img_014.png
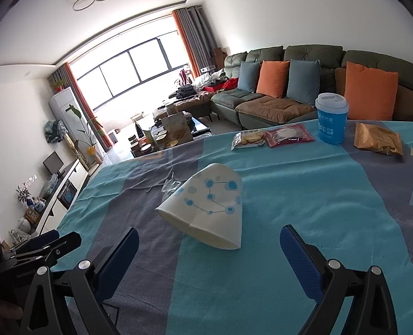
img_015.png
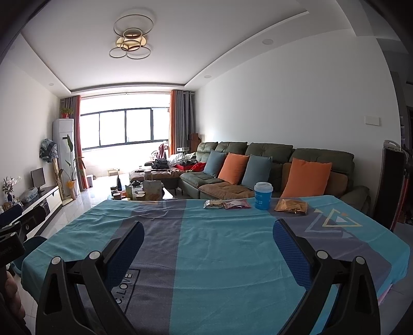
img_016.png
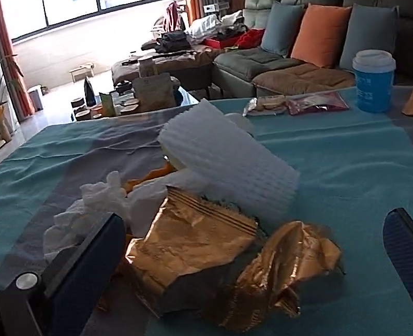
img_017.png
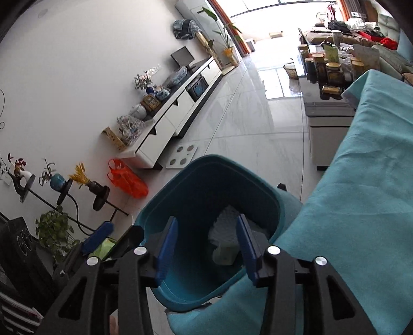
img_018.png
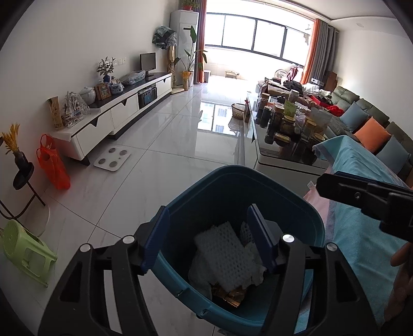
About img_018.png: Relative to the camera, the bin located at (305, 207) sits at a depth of 19.6 centimeters.
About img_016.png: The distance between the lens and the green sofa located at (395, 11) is 117.7 centimeters.
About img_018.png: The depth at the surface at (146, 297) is 50.1 centimeters.
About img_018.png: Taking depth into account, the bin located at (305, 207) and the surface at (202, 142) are 136.3 centimeters apart.
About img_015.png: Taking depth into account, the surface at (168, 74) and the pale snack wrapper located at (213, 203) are 335.1 centimeters apart.
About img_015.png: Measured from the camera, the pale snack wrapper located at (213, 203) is 50.9 centimeters away.
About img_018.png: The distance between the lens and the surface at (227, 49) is 384.4 centimeters.
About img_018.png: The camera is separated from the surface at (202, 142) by 151.3 centimeters.
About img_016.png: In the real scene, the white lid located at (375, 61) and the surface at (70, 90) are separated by 468.3 centimeters, point to point.
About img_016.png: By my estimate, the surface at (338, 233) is 22.6 centimeters from the camera.
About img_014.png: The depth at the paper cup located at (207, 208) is 16.6 centimeters.
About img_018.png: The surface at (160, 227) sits 9.3 centimeters from the camera.
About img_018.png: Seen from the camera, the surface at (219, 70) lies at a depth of 427.0 centimeters.
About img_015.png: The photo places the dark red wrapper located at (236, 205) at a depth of 50.6 centimeters.
